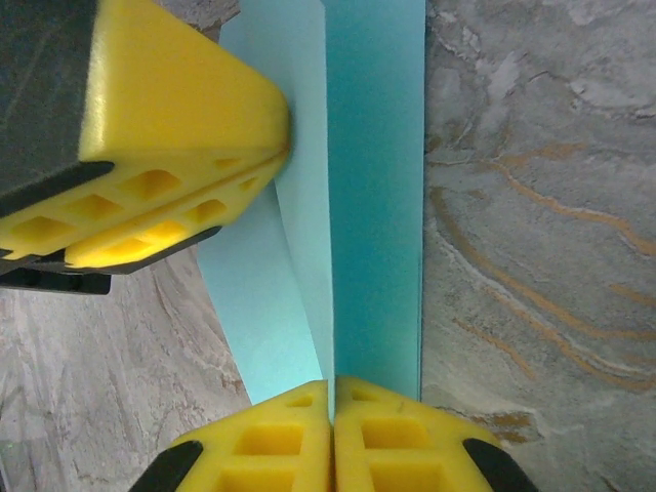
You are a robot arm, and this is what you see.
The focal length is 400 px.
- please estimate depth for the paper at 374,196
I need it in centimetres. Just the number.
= 9.9
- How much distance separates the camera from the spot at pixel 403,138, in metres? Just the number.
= 0.097
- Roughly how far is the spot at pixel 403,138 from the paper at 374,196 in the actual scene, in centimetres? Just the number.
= 1.5
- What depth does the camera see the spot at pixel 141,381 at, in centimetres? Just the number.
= 17.3
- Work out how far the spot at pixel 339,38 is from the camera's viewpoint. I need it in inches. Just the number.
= 4.4
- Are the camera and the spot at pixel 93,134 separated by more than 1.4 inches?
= yes
